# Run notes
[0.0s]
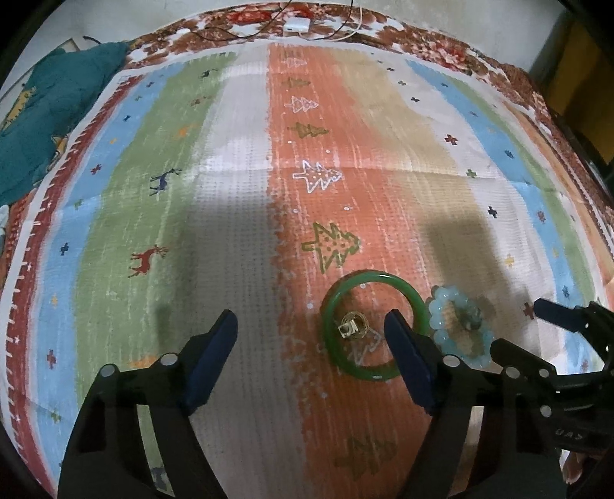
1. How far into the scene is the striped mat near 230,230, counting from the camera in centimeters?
16.9
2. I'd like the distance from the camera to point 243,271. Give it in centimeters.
15.6
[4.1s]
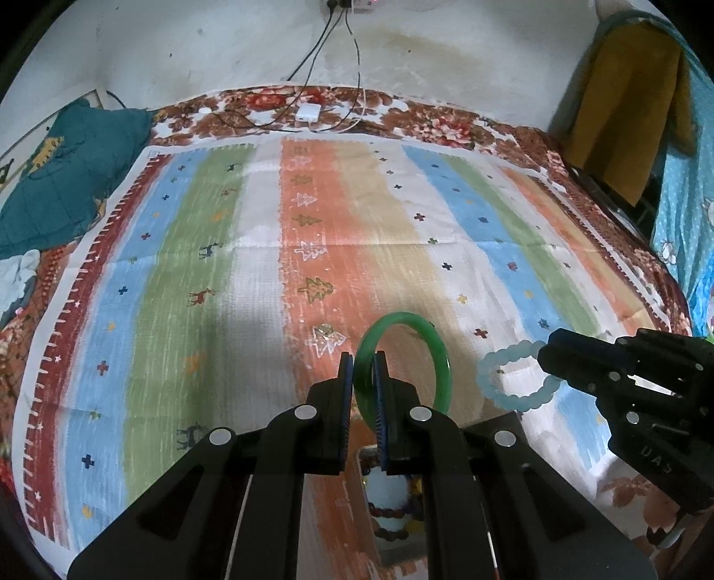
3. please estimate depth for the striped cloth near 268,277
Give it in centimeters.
32.7
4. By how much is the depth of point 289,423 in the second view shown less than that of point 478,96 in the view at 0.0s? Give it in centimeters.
31.6
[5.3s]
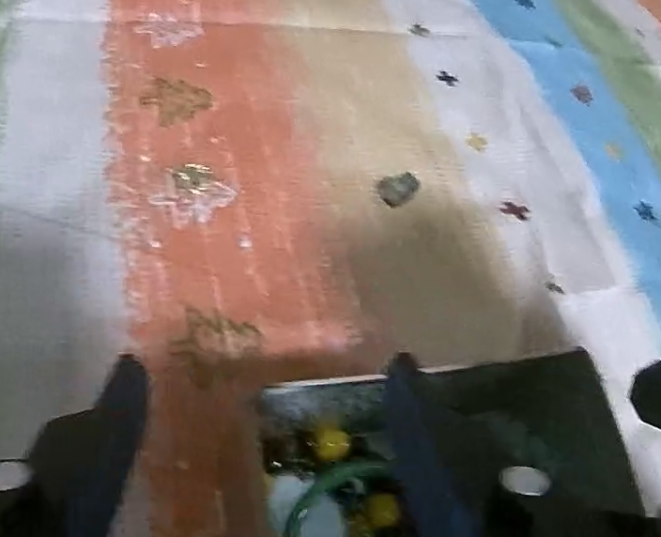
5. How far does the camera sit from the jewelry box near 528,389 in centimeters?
24.0
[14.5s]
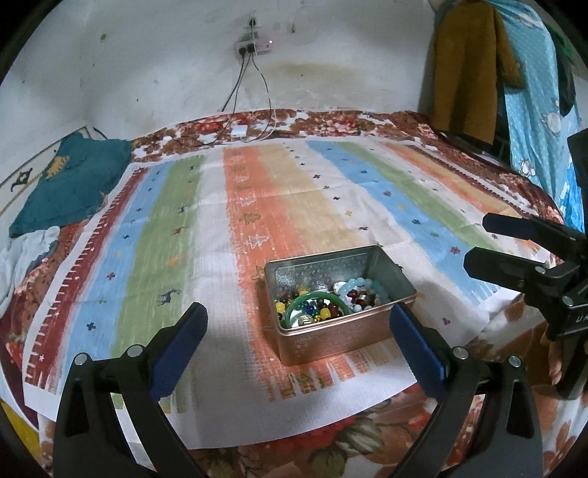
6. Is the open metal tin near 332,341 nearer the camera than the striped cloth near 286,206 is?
Yep.
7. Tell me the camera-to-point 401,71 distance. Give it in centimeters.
101.7
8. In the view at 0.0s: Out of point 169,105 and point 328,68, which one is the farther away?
point 328,68
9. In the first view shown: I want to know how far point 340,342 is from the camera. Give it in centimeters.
14.2
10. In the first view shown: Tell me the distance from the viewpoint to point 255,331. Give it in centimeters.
14.0
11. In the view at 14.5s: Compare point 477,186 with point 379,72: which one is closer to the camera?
point 477,186
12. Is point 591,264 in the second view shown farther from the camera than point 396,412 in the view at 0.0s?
Yep.
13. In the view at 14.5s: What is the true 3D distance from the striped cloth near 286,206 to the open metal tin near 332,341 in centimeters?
32.2
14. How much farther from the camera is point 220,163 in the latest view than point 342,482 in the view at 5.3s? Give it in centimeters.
43.1
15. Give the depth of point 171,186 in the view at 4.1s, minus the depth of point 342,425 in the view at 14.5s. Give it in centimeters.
26.5
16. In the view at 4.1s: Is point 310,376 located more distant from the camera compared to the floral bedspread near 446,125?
Nope.
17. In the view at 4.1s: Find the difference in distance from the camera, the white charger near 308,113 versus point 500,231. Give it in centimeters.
22.5
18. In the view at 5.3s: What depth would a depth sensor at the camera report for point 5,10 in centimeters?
31.6
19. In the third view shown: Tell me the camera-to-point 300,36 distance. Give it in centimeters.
38.0
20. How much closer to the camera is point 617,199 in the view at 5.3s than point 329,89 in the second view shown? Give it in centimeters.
39.2
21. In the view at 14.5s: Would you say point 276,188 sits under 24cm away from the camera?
Nope.
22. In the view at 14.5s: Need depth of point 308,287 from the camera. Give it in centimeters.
28.3
